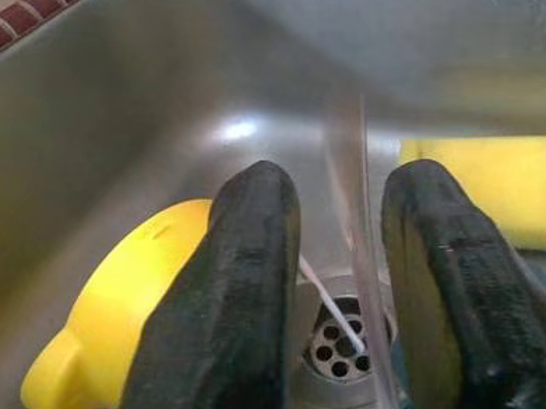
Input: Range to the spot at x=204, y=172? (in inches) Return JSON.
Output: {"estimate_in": 16.1}
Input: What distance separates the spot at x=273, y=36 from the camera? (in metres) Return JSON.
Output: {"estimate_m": 0.362}
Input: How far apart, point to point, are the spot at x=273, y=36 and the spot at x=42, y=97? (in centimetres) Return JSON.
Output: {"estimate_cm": 14.5}
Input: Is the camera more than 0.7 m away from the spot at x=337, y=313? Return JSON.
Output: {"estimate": false}
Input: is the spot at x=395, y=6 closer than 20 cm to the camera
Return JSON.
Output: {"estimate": false}
